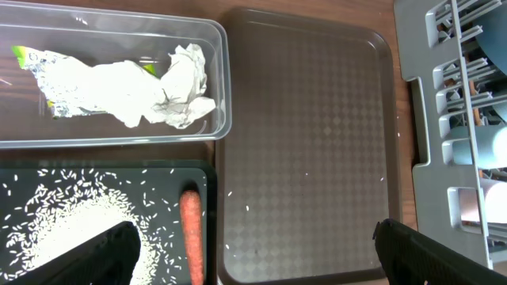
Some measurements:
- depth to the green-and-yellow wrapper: 11 in
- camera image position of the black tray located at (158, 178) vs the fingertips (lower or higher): Higher
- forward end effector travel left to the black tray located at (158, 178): 8 in
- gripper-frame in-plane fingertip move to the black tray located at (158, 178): Left: 5 in and down: 5 in
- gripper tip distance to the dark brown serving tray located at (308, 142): 13 in
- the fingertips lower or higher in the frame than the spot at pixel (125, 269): Higher
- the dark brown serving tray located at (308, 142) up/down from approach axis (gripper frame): Down: 4 in
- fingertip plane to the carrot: 7 in
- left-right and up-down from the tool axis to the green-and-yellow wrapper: Left: 9 in and up: 1 in
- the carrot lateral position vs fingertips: Left: 3 in
